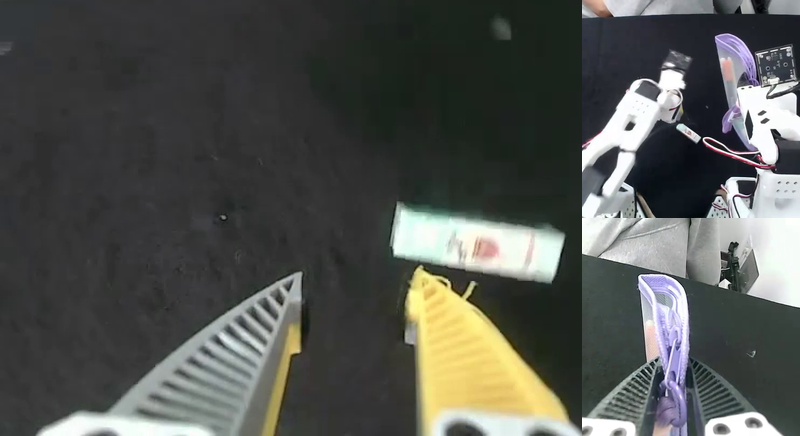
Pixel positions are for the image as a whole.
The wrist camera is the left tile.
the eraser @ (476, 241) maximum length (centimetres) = 7
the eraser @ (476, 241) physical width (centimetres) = 2
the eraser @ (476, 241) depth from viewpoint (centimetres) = 20
